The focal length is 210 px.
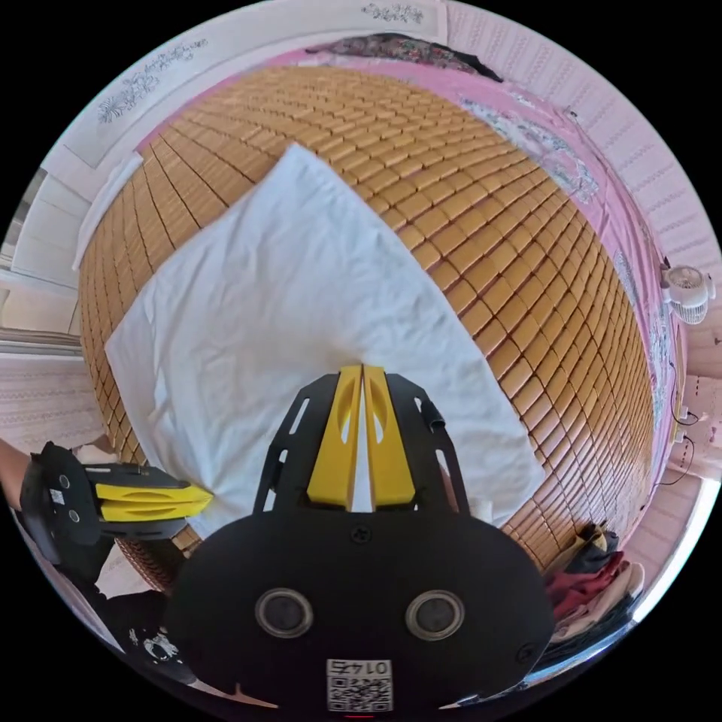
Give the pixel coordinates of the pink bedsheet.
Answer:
(602, 188)

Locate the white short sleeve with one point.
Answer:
[301,286]

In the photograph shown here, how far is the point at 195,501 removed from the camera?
154 millimetres

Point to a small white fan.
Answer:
(688, 289)

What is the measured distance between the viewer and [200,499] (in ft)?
0.516

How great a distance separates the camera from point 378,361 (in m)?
0.176

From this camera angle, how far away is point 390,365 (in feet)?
0.580
